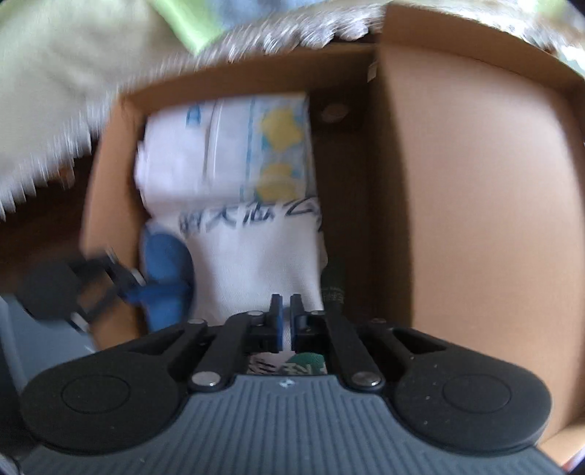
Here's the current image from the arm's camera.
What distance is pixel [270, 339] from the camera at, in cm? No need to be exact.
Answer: Roughly 9 cm from the viewpoint.
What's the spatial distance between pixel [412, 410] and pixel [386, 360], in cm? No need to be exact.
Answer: 3 cm or so.
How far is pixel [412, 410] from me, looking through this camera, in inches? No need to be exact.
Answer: It's about 2 in away.
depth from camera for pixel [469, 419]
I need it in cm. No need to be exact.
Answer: About 4 cm from the camera.
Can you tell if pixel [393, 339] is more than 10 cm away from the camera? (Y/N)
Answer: N.
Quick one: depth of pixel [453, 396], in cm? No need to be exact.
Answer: Looks like 5 cm.
